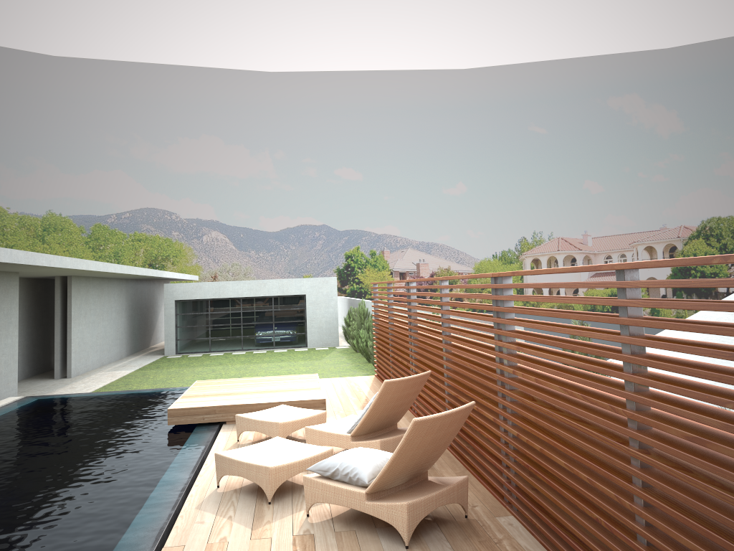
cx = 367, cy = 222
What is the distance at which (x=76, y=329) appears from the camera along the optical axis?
19033mm

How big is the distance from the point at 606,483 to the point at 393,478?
5.20 ft

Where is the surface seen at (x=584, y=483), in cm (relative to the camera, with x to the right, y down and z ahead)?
(121, 145, 351)

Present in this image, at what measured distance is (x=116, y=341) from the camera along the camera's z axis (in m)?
23.4

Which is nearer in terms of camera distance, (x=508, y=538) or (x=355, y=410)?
(x=508, y=538)

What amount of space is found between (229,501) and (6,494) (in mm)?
2114

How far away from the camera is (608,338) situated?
310cm

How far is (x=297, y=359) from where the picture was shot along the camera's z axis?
69.8ft

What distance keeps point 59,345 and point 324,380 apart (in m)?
10.9

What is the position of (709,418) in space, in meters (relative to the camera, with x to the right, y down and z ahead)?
(1.28, 0.73, 2.36)

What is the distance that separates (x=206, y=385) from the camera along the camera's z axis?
9.86m

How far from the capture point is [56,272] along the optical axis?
1645cm

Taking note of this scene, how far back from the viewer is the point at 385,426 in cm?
628

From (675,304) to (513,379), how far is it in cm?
218

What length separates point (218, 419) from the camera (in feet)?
26.4

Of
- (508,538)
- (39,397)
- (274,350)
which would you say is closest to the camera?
(508,538)

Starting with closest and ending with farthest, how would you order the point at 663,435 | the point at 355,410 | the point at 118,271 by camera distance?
the point at 663,435 → the point at 355,410 → the point at 118,271

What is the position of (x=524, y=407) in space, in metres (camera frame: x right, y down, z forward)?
(1.10, 1.29, 4.41)

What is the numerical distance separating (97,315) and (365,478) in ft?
62.5

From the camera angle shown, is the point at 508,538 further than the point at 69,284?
No

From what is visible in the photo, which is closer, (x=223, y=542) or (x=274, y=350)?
(x=223, y=542)

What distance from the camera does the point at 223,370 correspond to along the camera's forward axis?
18.9m

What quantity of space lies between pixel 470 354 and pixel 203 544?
2568 millimetres
